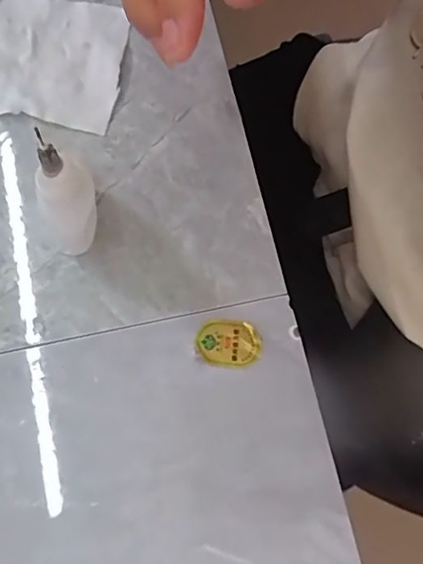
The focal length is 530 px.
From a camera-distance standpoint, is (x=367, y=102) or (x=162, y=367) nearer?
(x=162, y=367)

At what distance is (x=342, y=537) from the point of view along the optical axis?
0.23m

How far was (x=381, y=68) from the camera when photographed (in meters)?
0.33

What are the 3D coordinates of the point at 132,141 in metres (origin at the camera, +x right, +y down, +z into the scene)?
(-0.037, -0.065, 0.236)

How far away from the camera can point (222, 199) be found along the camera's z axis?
0.785 feet

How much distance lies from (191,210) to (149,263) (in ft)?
0.10

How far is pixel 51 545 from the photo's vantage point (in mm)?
213

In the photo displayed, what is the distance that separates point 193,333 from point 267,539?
81 millimetres

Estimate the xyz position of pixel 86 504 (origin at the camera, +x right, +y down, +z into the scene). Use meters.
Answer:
(-0.050, 0.084, 0.217)

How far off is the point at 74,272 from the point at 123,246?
2.4 centimetres

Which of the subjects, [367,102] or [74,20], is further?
[367,102]

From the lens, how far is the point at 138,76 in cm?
23.9

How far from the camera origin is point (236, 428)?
229mm

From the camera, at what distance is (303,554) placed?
0.23 m

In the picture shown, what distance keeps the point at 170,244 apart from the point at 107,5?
0.12 m

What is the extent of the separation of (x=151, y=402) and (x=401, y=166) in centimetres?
20.6

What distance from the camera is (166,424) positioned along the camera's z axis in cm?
22.6

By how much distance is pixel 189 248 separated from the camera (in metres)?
0.23

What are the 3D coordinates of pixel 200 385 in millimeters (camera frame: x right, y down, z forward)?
(-6, 41, 230)

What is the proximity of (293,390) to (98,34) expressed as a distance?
183mm
